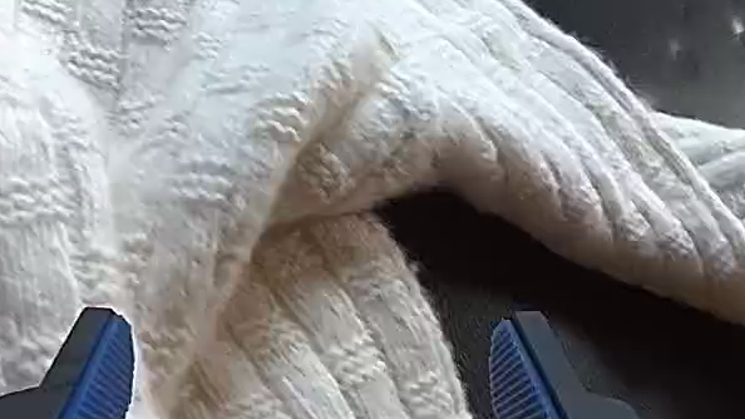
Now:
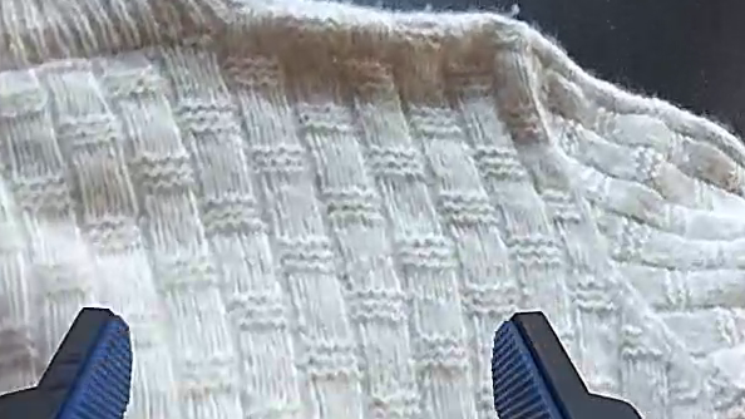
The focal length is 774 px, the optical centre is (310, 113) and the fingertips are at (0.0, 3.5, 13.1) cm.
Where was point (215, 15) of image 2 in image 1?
out of view
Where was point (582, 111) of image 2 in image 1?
out of view
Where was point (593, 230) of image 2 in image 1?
[401, 42]
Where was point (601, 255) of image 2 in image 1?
[405, 66]
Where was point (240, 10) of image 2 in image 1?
out of view
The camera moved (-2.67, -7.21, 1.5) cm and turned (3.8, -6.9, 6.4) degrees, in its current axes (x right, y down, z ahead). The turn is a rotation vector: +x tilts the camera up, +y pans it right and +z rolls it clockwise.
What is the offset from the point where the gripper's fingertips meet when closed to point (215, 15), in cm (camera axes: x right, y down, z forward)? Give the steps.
Same point in image 1: out of view, so can't triangulate
Depth ≈ 27.2 cm
Right of the camera = (x - centre x) * depth / focal length = (215 - 310) * 27.2 / 774 = -3.3 cm
Down from the camera = (y - centre y) * depth / focal length = (15 - 113) * 27.2 / 774 = -3.4 cm
From the fingertips = (right, down, depth) - fingertips = (-3.3, -3.4, 27.2) - (0.0, 3.5, 13.1) = (-3.3, -6.9, 14.1) cm
Between the fingers? no
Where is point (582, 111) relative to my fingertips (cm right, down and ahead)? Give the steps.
Same point in image 1: out of view, so can't triangulate
Depth ≈ 29.6 cm
Right of the camera ≈ 10.9 cm
Down from the camera ≈ -0.1 cm
From the fingertips = (right, down, depth) - fingertips = (10.9, -0.1, 29.6) - (0.0, 3.5, 13.1) = (10.9, -3.6, 16.5) cm
Between the fingers? no
